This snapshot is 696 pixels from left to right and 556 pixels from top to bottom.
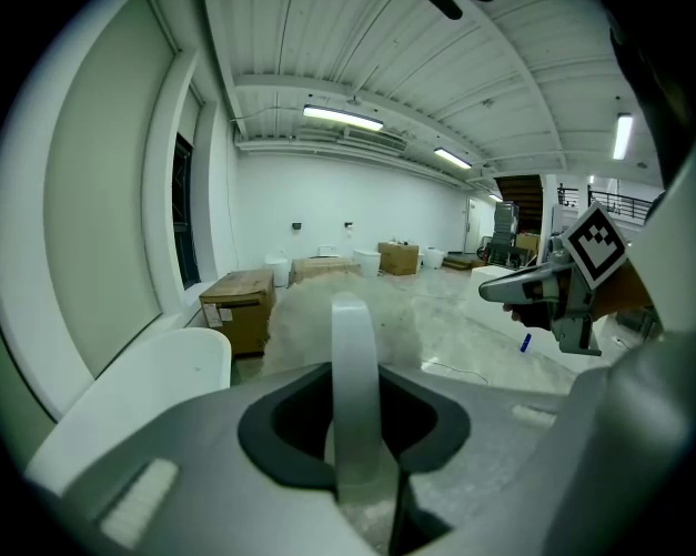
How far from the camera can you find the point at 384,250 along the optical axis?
3.573 metres

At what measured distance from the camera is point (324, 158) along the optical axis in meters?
2.826

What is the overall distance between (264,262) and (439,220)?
450.0 centimetres

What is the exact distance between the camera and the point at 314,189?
2.938 meters

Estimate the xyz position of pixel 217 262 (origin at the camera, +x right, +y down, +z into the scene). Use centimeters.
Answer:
(-142.4, -17.6, 156.1)

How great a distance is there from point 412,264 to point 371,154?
2326mm

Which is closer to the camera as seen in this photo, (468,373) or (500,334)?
(468,373)

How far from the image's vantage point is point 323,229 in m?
3.214

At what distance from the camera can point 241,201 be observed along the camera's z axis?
2.480m

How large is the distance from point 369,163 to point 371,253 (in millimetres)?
1911

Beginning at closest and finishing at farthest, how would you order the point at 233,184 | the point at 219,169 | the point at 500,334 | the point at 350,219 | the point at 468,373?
the point at 468,373, the point at 500,334, the point at 219,169, the point at 233,184, the point at 350,219

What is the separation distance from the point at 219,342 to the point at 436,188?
5.270 m

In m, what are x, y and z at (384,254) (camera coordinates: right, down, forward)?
(0.793, -0.507, 3.578)

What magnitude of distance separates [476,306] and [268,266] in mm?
2860

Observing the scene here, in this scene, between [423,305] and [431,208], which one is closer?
[423,305]

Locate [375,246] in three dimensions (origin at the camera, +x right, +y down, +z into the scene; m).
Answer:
(0.629, -0.707, 3.753)

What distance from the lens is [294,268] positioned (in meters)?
1.204

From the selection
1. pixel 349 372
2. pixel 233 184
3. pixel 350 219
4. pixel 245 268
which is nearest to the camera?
pixel 349 372

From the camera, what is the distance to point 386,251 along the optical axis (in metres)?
3.520

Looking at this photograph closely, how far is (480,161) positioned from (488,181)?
4.778 ft

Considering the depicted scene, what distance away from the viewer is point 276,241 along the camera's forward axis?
2.917 metres

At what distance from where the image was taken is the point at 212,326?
0.923m

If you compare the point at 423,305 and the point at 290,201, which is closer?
the point at 423,305
